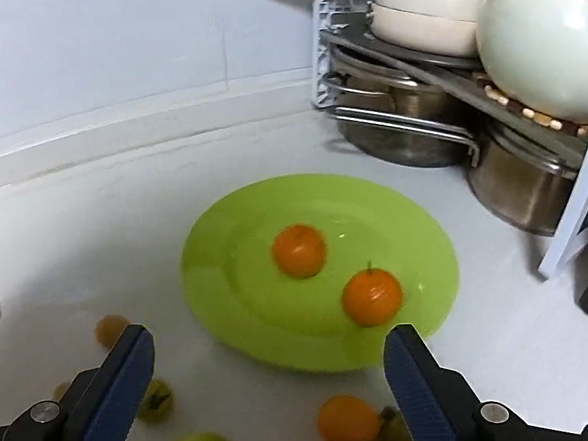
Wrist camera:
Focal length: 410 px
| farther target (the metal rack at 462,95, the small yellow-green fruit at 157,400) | The metal rack. |
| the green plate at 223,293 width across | 22 centimetres. |
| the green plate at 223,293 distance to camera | 29 centimetres. |
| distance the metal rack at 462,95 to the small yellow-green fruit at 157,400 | 34 centimetres. |
